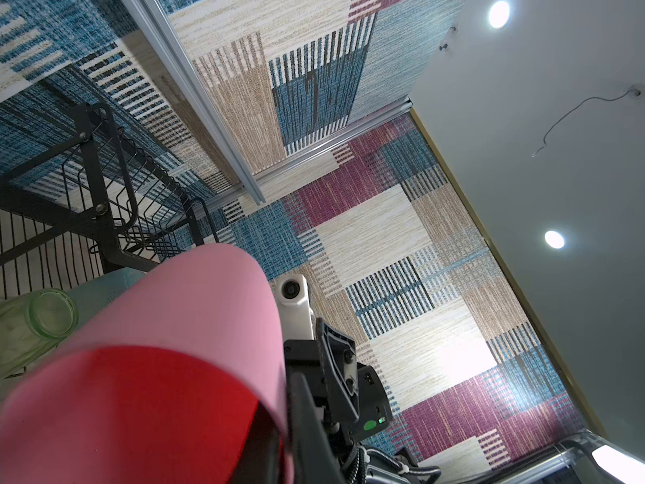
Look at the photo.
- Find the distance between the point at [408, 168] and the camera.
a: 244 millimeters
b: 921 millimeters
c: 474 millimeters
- b
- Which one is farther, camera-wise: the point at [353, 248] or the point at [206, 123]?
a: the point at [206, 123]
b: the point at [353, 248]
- b
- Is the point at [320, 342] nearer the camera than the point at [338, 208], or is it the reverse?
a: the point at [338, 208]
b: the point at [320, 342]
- b
